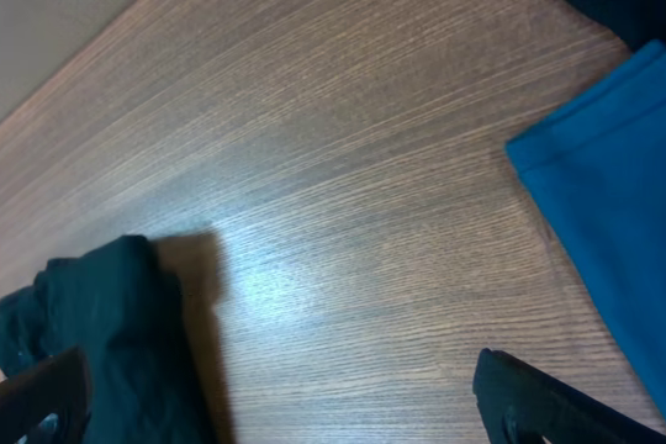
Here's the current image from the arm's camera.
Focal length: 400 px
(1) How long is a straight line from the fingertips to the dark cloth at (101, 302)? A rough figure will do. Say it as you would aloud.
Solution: twenty-nine centimetres
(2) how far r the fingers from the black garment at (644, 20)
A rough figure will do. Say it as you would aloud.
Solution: twenty-four centimetres
